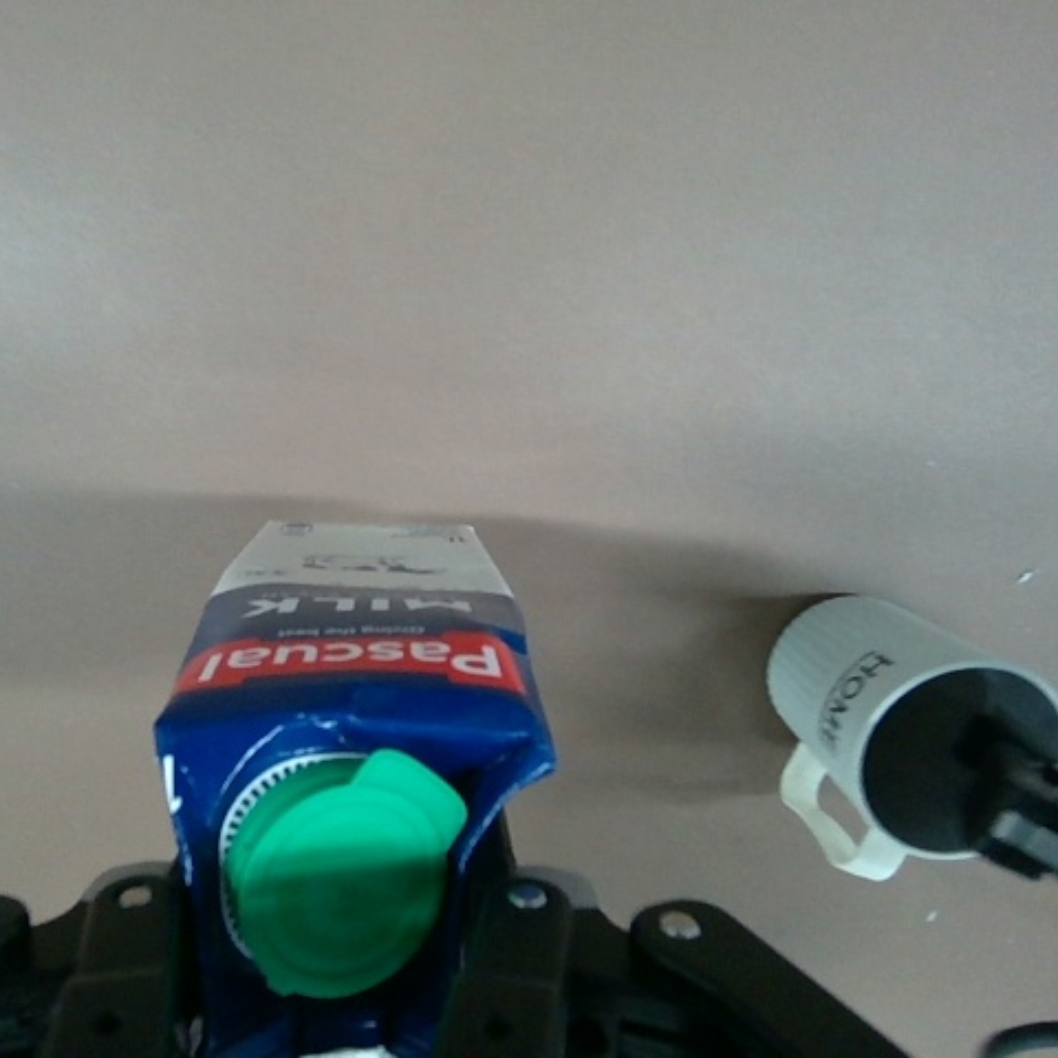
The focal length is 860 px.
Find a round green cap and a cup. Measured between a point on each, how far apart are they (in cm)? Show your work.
Round green cap: at (338, 860), depth: about 11.7 cm
Cup: at (891, 699), depth: about 32.6 cm
Difference across the image: about 19.5 cm
Depth difference = 32.6 - 11.7 = 20.9 cm
Straight-line distance = sqrt(difference across the image^2 + depth difference^2) = sqrt(19.5^2 + 20.9^2) = 28.6 cm
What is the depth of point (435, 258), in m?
0.37
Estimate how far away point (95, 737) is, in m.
0.41
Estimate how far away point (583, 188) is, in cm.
36.6
